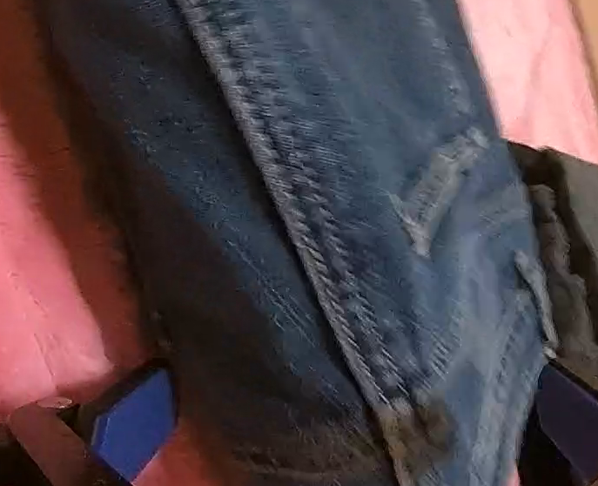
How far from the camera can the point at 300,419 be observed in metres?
0.132

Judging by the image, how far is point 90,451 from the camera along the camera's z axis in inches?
3.21

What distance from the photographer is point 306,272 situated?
0.126 metres

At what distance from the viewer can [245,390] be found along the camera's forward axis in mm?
129

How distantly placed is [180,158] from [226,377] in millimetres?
45

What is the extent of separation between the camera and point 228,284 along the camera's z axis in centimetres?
12.6

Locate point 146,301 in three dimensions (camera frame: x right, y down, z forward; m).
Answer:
(-0.033, 0.013, 0.138)

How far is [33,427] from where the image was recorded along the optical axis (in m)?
0.086

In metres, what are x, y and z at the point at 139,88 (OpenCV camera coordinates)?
(-0.031, -0.029, 0.120)

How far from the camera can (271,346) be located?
5.04 inches

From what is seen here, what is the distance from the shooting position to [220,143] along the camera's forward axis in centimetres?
12.0

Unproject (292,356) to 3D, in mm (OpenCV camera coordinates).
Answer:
(-1, 23, 128)

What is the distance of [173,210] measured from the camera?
0.125 meters
